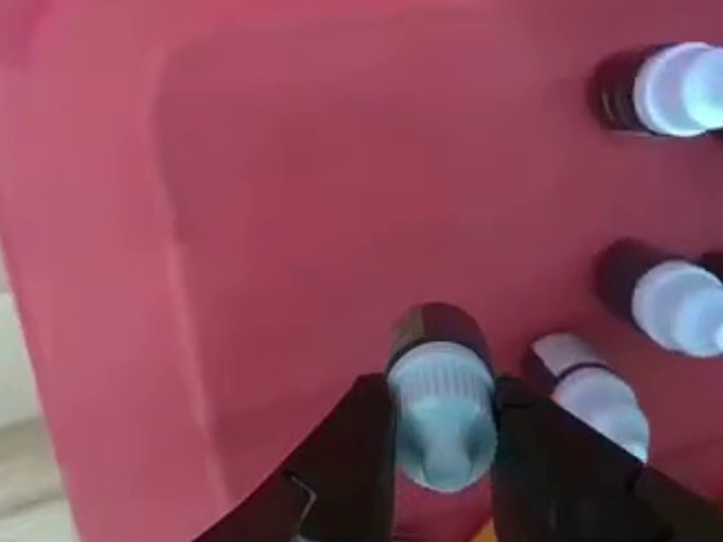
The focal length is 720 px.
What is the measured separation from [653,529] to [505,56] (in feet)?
0.41

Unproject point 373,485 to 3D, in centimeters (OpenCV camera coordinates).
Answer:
(0.1, 2.1, 7.1)

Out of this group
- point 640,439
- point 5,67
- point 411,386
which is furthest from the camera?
point 5,67

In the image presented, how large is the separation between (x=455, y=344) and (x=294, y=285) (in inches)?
2.93

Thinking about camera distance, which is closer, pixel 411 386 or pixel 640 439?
pixel 411 386

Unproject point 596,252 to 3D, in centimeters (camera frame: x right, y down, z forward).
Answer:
(5.8, -0.5, 17.7)

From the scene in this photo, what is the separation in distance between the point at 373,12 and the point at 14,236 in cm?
9.6

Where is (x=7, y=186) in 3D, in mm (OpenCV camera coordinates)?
(-80, -19, 165)

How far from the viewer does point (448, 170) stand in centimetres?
17.0

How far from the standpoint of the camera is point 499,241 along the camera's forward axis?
0.17m

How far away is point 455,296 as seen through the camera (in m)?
0.18

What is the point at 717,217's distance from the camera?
0.18m

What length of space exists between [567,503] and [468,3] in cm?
12.3

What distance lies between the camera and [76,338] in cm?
17.3

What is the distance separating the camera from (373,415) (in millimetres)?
90

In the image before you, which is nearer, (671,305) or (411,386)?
(411,386)

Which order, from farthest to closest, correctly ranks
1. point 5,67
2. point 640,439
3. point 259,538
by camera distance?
point 5,67
point 640,439
point 259,538

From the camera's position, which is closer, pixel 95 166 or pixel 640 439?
pixel 640 439

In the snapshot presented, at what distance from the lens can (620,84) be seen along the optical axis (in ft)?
0.50

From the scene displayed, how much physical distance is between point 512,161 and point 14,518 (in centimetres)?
15.3

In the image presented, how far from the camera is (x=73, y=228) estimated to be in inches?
6.59

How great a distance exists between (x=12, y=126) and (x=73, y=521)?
9.8cm

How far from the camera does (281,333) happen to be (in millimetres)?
176
